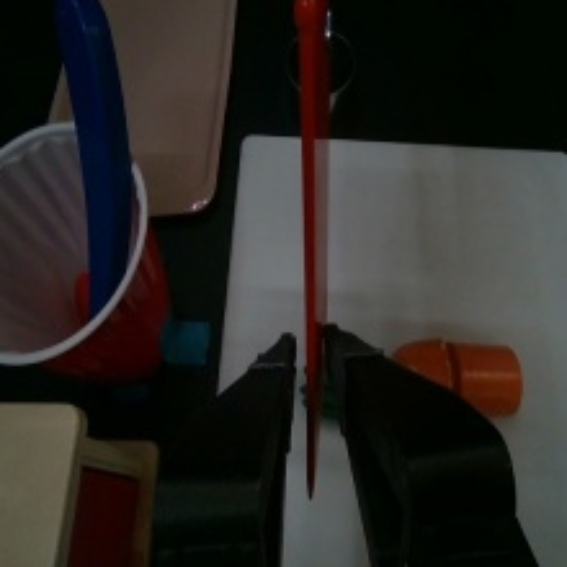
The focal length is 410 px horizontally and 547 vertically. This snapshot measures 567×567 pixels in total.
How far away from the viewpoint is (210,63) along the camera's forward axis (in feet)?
1.239

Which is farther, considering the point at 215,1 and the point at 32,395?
the point at 215,1

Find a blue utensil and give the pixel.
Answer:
[86, 132]

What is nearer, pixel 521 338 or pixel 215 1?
pixel 521 338

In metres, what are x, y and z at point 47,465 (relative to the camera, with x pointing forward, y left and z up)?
(0.175, 0.100, -0.058)

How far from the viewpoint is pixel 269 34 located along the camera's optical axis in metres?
0.388

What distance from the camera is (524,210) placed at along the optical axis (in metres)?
0.309

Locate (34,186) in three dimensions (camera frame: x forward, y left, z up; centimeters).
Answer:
(23.8, 14.3, 4.2)

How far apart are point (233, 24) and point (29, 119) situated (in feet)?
0.654

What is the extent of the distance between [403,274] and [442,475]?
0.785 ft

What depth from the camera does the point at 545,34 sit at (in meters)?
0.368

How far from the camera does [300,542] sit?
25.1 centimetres

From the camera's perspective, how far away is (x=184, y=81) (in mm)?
373

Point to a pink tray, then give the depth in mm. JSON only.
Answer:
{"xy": [173, 55], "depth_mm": 383}

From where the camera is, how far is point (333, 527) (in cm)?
25.3

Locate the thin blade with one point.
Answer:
(307, 184)

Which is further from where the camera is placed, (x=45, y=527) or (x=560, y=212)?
(x=560, y=212)

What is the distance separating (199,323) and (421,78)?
10.00 inches

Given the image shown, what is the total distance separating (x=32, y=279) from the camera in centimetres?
24.9

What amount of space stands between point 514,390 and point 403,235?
0.114 m
